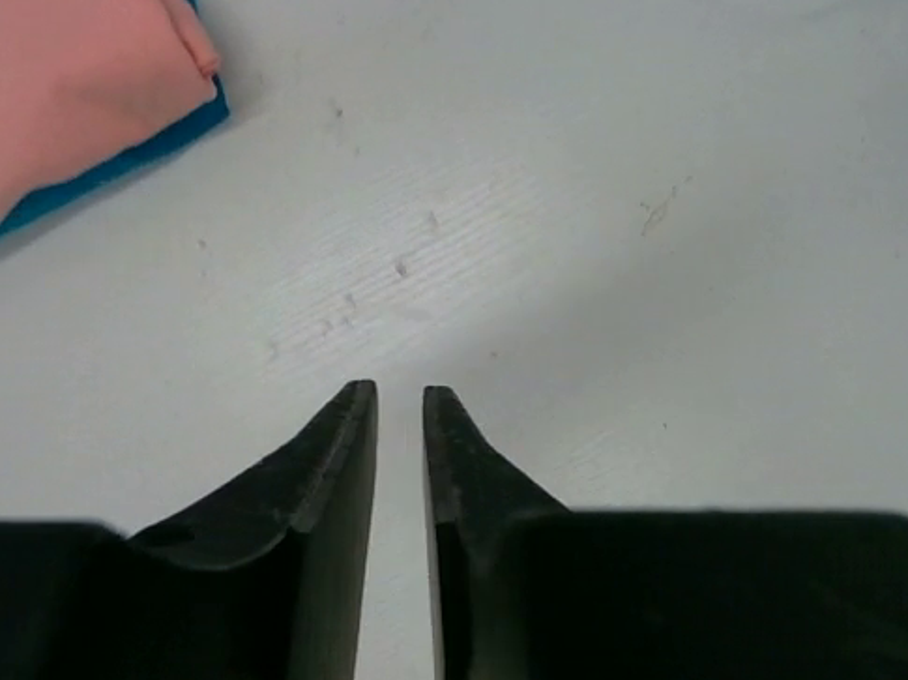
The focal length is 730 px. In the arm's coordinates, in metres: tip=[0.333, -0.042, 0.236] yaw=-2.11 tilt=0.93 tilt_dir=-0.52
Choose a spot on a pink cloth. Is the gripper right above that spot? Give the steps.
Pink cloth: pixel (19, 40)
Going straight down, the gripper lands at: (428, 368)
Offset right in the picture ~ -0.166 m
Offset up in the picture ~ 0.136 m
Picture right, in the arm's axes = (cos(yaw), sin(yaw)) = (cos(-2.11), sin(-2.11)) = (-0.513, -0.858)
Picture up, in the arm's axes = (-sin(yaw), cos(yaw)) = (0.858, -0.513)
Move = offset right * picture right + offset up * picture up = -0.166 * (-0.513, -0.858) + 0.136 * (0.858, -0.513) = (0.202, 0.073) m
Target = tip + move = (0.333, -0.042) + (0.202, 0.073) = (0.535, 0.031) m
Length of the move = sqrt(0.202**2 + 0.073**2) = 0.215 m
Lined up (within 0.02 m)? 0.215 >= 0.02, so no
